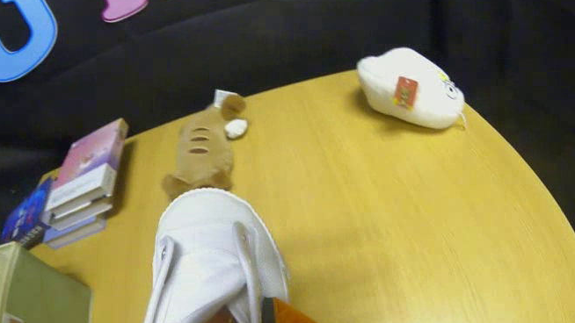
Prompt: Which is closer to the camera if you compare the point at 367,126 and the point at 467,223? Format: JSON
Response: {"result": "point at 467,223"}

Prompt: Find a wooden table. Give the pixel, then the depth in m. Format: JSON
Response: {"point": [411, 231], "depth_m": 0.331}

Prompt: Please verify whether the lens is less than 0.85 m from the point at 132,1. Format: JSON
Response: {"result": true}

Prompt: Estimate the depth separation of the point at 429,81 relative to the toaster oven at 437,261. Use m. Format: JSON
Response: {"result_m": null}

